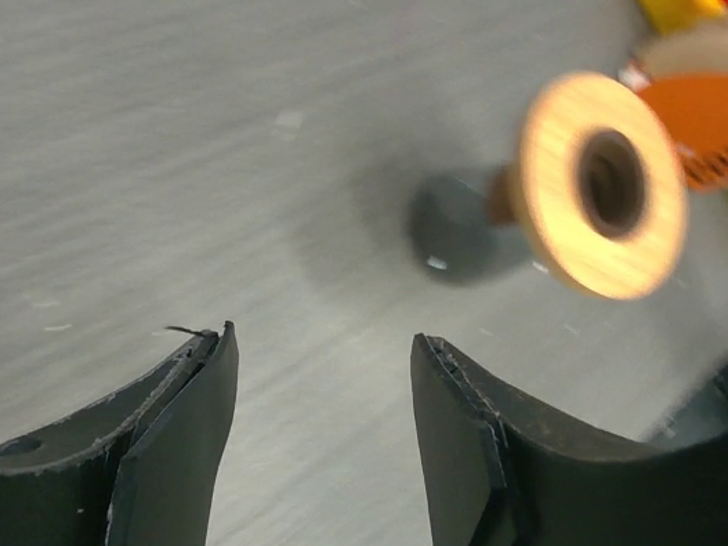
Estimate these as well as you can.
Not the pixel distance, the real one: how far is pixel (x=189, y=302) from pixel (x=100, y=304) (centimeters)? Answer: ~5.0 cm.
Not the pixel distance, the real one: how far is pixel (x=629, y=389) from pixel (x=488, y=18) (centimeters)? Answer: ~34.7 cm.
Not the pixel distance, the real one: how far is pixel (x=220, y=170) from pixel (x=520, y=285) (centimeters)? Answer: ~25.4 cm.
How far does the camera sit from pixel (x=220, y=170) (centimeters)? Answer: ~33.7 cm.
